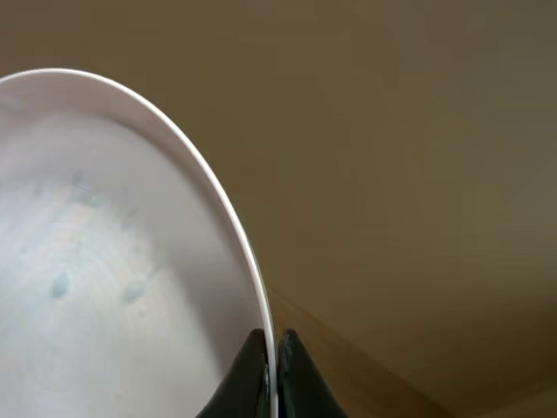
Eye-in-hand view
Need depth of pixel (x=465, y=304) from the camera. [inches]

Roughly 27.8 inches from the viewpoint.

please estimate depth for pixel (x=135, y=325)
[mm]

The camera is 120 millimetres from pixel (x=135, y=325).

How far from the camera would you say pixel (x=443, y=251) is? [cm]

63.4 centimetres, roughly.

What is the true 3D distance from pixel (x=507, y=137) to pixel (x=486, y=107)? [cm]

I get 5.8 centimetres.

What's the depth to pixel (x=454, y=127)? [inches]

Looks like 20.0 inches.

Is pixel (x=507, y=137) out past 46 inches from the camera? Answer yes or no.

no

